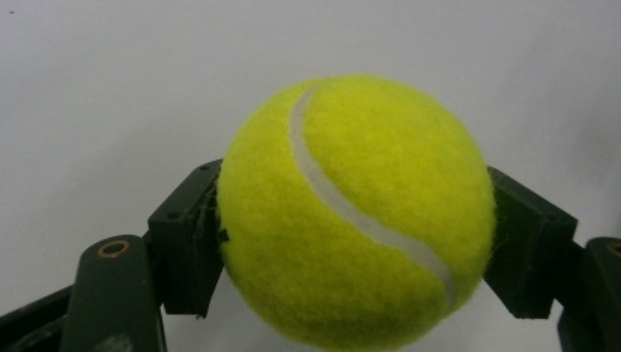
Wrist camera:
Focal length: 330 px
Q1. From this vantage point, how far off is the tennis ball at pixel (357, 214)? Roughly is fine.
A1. 5 centimetres

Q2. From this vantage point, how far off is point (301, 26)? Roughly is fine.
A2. 19 centimetres

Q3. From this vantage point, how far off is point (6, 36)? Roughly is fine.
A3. 15 centimetres

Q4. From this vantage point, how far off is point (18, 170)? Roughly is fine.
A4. 13 centimetres

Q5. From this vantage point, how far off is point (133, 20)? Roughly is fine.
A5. 16 centimetres

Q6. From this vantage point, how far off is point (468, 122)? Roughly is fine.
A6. 20 centimetres

